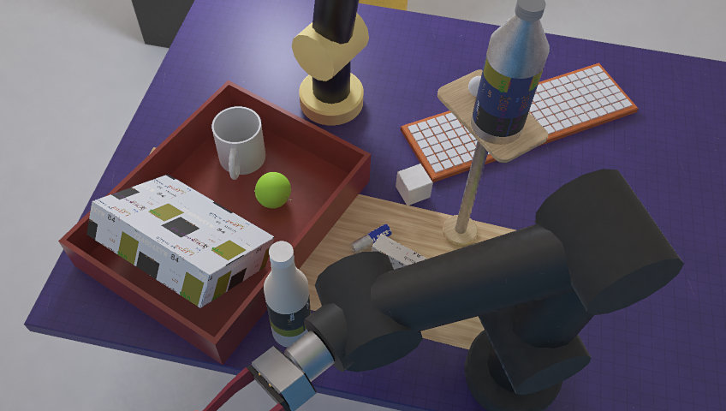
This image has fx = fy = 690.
How much larger is the depth of the keyboard at (550, 106) than that of the box at (180, 238)? Answer in a sentence. -> That's about 0.305 m.
I'm trying to tell which is farther from the camera, the point at (624, 386) or the point at (56, 224). Answer in a sentence. -> The point at (56, 224) lies farther out.
For this image, determine the depth of the cube at (413, 184). Tell me briefly. -> Around 1.140 m.
What is the depth value of the point at (163, 208)? Answer in a sentence. -> The camera is 1.037 m from the point at (163, 208).
